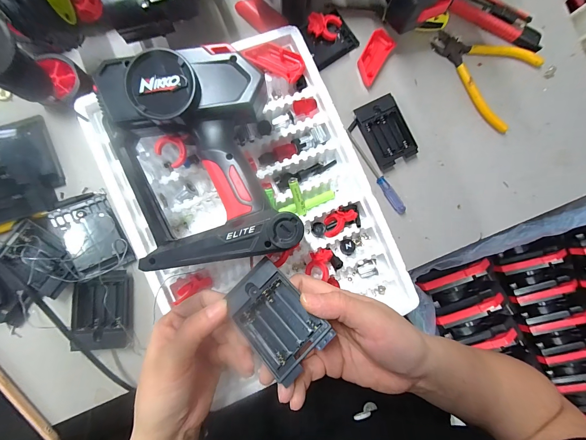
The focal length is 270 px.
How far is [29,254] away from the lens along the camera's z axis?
29.1 cm

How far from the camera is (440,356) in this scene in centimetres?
21.2

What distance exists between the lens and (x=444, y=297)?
1.866 feet

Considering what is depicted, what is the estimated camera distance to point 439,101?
14.13 inches

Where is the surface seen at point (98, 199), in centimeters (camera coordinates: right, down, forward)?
(-21.9, -2.4, 30.5)

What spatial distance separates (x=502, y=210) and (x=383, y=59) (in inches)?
9.90

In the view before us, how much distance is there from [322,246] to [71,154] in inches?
12.09

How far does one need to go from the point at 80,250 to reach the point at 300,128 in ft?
0.889

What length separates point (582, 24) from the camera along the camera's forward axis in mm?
383

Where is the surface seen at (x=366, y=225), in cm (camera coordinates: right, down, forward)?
(8.5, 0.6, 31.1)

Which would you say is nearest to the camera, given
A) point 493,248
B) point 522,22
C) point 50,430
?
point 50,430

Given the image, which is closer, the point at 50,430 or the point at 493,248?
the point at 50,430

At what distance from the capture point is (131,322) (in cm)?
30.3

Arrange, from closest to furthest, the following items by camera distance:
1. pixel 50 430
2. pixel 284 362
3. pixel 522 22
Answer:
pixel 284 362 → pixel 50 430 → pixel 522 22

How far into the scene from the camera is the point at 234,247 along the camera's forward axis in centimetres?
21.4

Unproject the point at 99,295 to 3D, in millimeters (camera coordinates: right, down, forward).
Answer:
(-215, 84, 300)

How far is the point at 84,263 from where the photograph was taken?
0.282 meters

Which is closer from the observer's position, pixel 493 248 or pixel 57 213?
pixel 57 213

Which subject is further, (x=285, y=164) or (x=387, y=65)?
(x=387, y=65)

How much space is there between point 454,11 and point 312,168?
0.979ft

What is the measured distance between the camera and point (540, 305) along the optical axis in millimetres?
659

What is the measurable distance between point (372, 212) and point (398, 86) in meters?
0.182

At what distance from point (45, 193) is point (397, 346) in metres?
0.376
